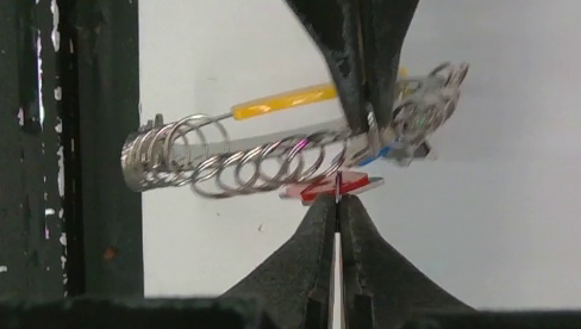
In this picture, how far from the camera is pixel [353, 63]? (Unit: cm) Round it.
13 cm
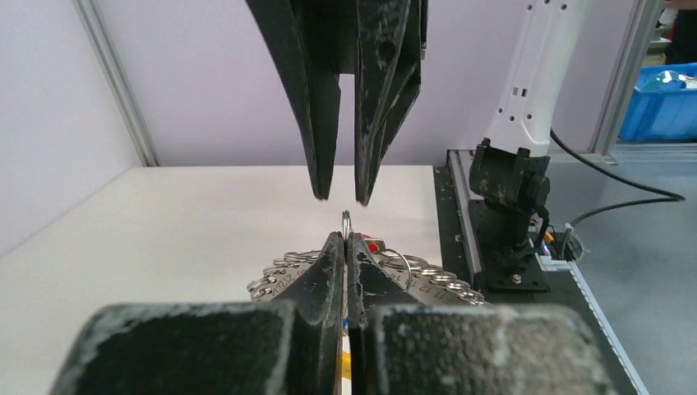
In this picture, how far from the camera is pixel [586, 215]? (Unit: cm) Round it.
54 cm
